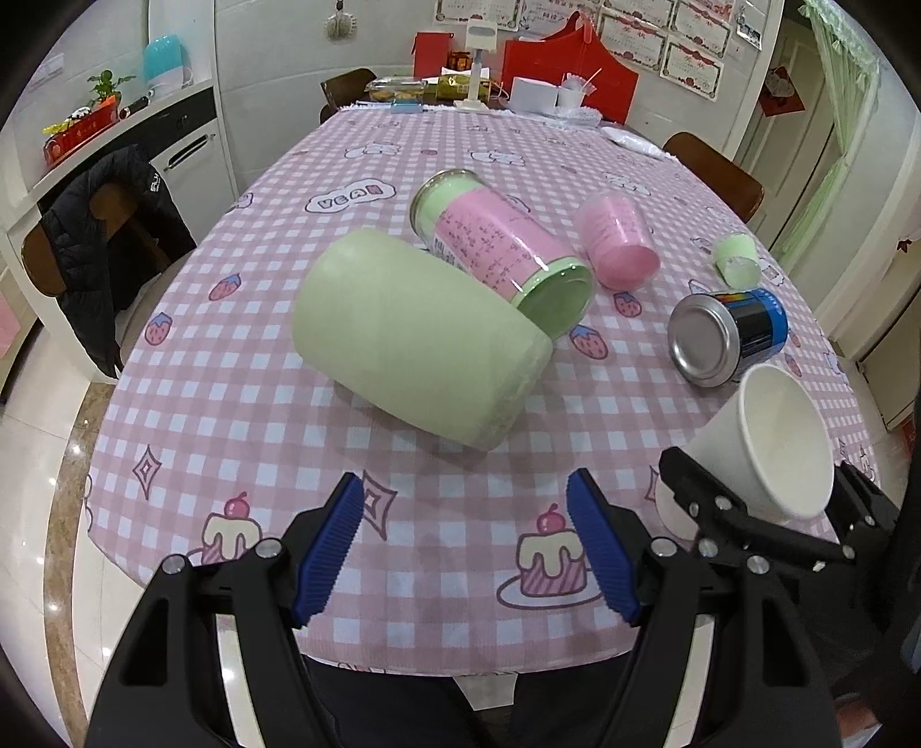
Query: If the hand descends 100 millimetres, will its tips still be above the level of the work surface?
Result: No.
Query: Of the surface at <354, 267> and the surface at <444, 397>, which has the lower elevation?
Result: The surface at <444, 397>.
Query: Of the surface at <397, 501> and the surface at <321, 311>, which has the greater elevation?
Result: The surface at <321, 311>.
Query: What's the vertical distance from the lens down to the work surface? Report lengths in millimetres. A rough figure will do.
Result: 167 millimetres.
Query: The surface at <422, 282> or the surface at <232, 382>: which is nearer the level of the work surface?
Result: The surface at <232, 382>.
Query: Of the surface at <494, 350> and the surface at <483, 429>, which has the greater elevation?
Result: The surface at <494, 350>.
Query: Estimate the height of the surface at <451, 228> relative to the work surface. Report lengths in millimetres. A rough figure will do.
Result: 49 millimetres.
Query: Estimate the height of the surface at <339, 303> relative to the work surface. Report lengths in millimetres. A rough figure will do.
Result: 67 millimetres.
